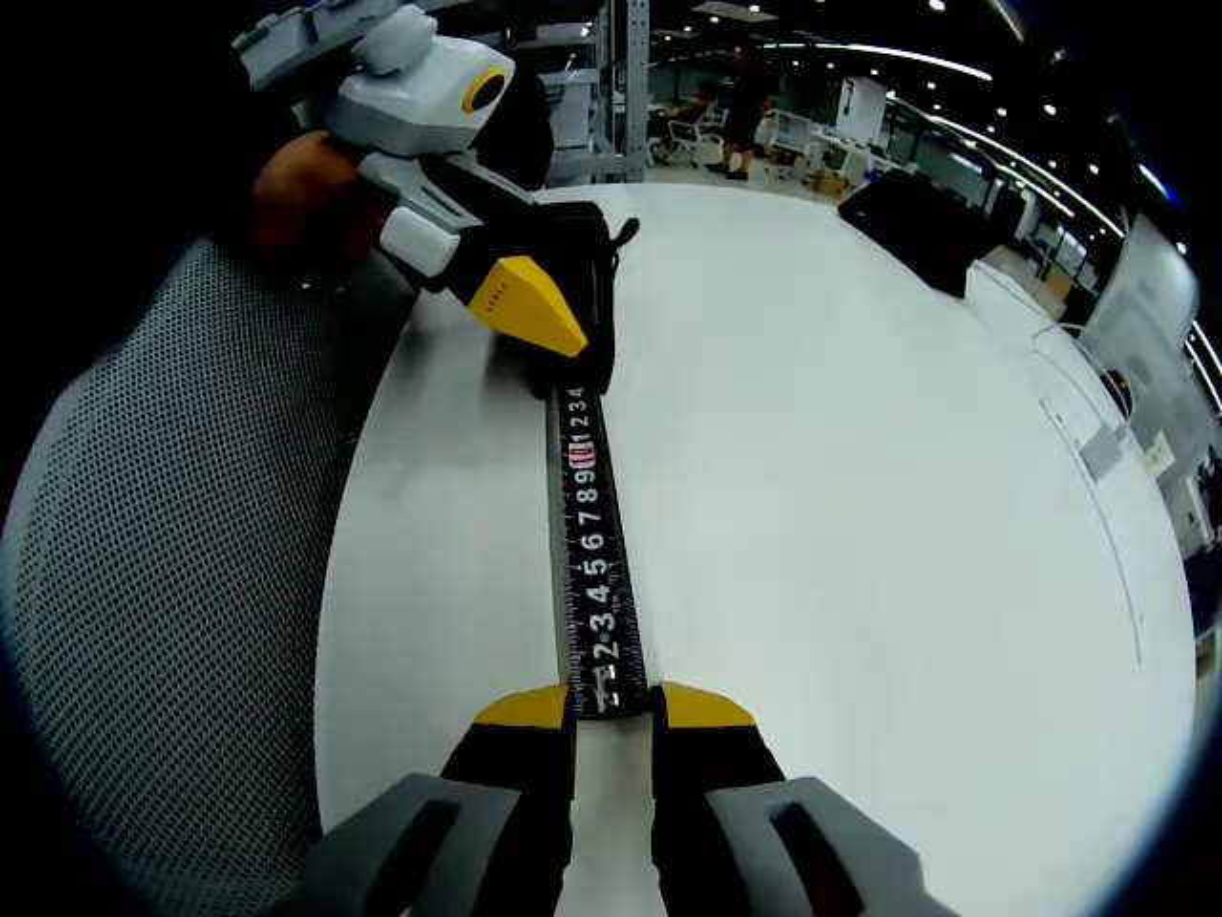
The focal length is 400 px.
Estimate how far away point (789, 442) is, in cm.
18.5
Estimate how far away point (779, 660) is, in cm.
12.9
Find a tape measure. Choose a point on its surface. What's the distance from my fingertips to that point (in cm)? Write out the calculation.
Where the fingertips would meet: at (627, 668), depth ≈ 12.5 cm
Tape measure: at (608, 679), depth ≈ 10.7 cm
Forward = object depth − fingertip depth = 10.7 − 12.5 = -1.8 cm
Right of the fingertips ≈ -0.6 cm
Down from the fingertips ≈ -0.5 cm
Total distance = √(forward² + right² + down²) = √((-1.8)² + (-0.6)² + (-0.5)²) = 2.0 cm
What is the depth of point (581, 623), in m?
0.121
